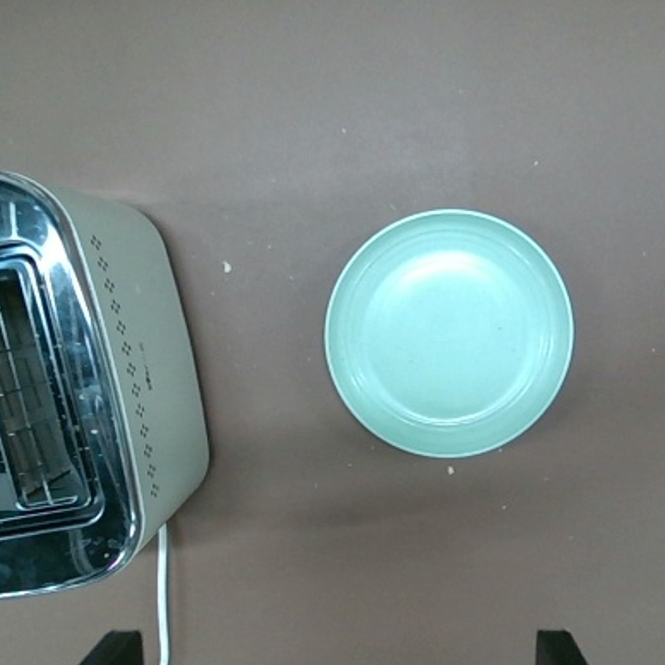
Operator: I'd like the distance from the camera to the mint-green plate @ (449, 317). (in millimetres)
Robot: 544 mm
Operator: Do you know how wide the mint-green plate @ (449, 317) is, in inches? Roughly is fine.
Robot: 8 in
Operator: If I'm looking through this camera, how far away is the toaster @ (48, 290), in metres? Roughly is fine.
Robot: 0.37 m
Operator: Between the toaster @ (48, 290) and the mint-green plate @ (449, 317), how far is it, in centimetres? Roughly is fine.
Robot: 30 cm
